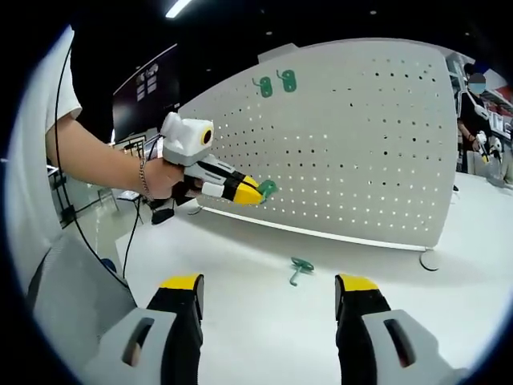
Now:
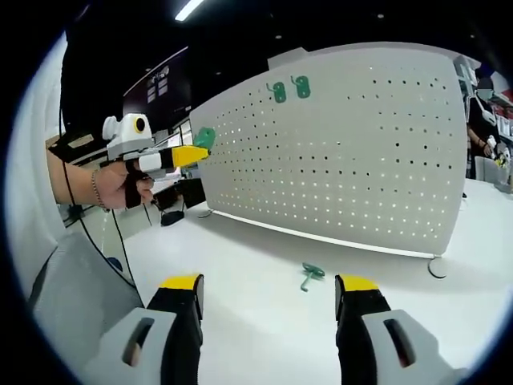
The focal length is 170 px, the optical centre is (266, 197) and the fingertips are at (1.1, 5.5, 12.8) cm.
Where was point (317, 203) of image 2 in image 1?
[305, 196]
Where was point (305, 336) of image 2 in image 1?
[298, 332]
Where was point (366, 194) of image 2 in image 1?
[354, 187]
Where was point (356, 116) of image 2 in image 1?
[343, 109]
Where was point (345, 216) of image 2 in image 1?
[334, 210]
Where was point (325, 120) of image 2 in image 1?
[311, 114]
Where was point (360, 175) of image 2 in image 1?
[347, 168]
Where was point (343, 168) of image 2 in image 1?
[330, 161]
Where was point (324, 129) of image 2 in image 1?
[311, 122]
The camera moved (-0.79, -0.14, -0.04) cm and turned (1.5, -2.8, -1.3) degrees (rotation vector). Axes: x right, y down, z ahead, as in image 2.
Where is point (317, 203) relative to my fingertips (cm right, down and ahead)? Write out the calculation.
Same point in image 1: (305, 196)
Lens distortion: small
Corrected for the turn = (305, 196) rotated by (-1.5, 2.8, 1.3) degrees = (314, 201)
Shift in x = 314 - 317 = -3 px, too small to triangulate
Depth ~ 33.0 cm
Right of the camera ~ 10.3 cm
Down from the camera ~ 1.3 cm
From the fingertips = (right, down, depth) - fingertips = (10.3, 1.3, 33.0) - (1.1, 5.5, 12.8) = (9.2, -4.2, 20.2) cm
Would the fingertips close on that exact spot? no
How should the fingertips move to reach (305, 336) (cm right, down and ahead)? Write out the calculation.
Same point in image 1: (298, 332)
Lens distortion: too large to triangulate
Depth ~ 15.6 cm
Right of the camera ~ 5.0 cm
Down from the camera ~ 17.6 cm
From the fingertips = (right, down, depth) - fingertips = (5.0, 17.6, 15.6) - (1.1, 5.5, 12.8) = (3.9, 12.1, 2.8) cm
Would the fingertips close on that exact spot? no
